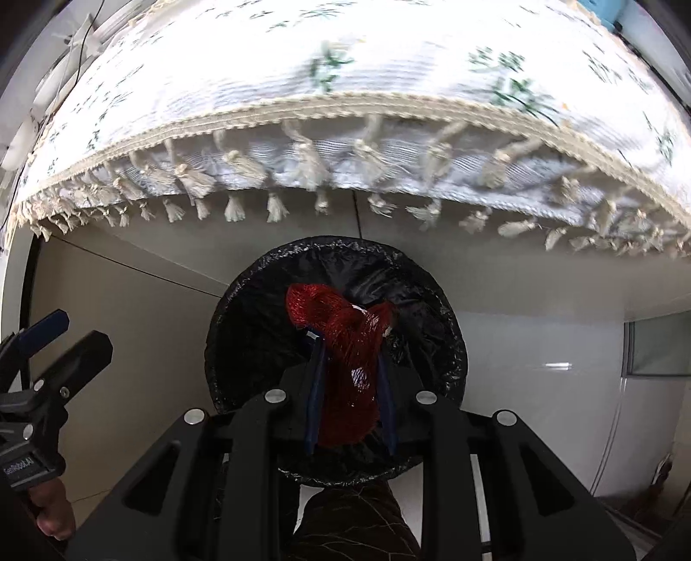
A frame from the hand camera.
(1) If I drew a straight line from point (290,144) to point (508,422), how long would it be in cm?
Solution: 12.4 cm
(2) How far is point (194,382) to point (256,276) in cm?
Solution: 52.7 cm
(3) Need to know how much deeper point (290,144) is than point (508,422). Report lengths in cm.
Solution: 3.7 cm
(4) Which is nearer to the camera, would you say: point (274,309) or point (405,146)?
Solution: point (405,146)
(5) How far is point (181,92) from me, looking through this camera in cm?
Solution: 7.1 cm
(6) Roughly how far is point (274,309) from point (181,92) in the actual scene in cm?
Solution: 30.3 cm
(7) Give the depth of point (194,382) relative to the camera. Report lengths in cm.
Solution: 59.1 cm
